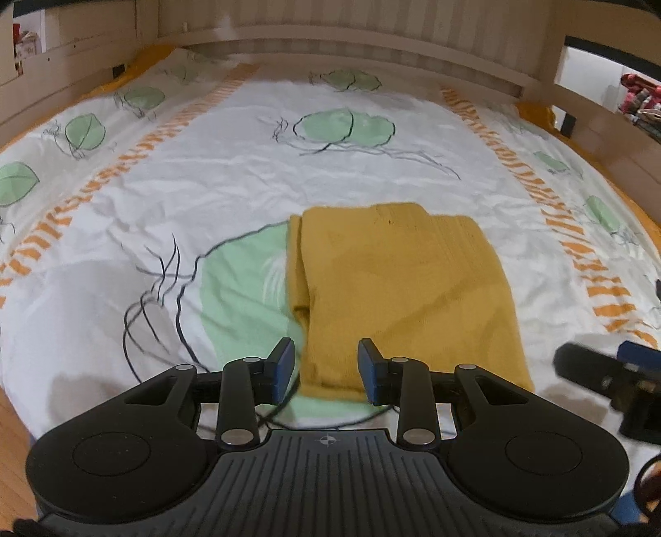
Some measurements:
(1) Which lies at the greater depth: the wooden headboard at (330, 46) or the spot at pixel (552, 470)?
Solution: wooden headboard at (330, 46)
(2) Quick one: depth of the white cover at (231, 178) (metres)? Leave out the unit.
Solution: 0.425
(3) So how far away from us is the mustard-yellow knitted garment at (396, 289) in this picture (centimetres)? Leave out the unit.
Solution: 25.4
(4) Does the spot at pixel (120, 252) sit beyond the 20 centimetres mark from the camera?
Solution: yes
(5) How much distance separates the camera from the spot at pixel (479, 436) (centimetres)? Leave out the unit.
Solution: 5.6
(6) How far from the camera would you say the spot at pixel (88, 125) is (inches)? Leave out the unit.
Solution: 19.7
